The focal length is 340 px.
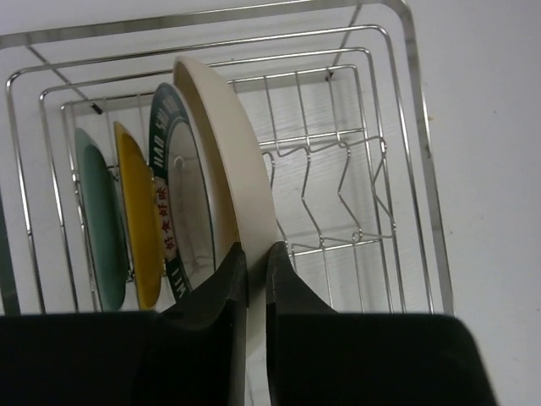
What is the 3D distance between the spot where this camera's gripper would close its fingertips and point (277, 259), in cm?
3.2

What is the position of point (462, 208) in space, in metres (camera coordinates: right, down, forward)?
(0.204, 0.003, 0.355)

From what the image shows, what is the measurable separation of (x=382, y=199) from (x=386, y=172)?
2.9 centimetres

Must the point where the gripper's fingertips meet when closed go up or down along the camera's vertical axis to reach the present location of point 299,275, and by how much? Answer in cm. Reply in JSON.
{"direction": "down", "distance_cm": 5.3}

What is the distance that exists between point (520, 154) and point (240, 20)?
1.081 ft

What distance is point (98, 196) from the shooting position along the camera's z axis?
0.682 ft

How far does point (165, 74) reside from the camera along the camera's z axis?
0.328m

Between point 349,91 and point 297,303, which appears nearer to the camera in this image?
point 297,303

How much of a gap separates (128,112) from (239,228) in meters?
0.260

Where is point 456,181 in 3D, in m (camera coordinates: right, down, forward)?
(0.196, -0.026, 0.354)

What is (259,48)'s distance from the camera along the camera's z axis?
0.337 meters

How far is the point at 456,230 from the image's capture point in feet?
1.166

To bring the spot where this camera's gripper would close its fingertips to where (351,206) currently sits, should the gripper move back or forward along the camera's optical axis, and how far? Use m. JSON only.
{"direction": "forward", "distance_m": 0.199}

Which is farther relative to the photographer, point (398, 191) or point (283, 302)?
point (398, 191)

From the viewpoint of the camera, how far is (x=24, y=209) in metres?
0.322

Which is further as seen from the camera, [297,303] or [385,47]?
[385,47]

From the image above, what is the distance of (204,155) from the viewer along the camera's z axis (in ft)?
0.462

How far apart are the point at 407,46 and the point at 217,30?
0.645 feet

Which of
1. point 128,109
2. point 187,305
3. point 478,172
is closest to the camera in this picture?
point 187,305

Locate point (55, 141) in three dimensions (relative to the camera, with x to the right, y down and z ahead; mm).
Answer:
(-213, -63, 325)

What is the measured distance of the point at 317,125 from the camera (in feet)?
1.126

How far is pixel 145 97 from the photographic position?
0.330m

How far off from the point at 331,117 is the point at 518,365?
340 mm

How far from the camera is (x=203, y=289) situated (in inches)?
3.60

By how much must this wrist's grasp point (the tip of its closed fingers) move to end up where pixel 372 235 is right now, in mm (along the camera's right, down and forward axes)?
(109, 12, 196)

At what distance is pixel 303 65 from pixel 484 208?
0.246 m

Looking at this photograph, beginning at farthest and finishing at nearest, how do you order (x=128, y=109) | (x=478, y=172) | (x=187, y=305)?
1. (x=478, y=172)
2. (x=128, y=109)
3. (x=187, y=305)
